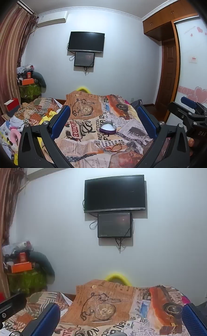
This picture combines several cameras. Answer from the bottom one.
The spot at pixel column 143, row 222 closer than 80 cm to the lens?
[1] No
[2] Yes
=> [1] No
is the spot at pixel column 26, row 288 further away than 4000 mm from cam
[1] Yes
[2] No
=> [2] No
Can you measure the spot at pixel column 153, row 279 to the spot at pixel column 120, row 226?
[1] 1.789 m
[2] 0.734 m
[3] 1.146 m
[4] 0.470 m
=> [2] 0.734 m
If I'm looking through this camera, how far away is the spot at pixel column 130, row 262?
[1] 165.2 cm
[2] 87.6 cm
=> [1] 165.2 cm
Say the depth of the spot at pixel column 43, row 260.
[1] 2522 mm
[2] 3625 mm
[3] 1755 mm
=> [3] 1755 mm
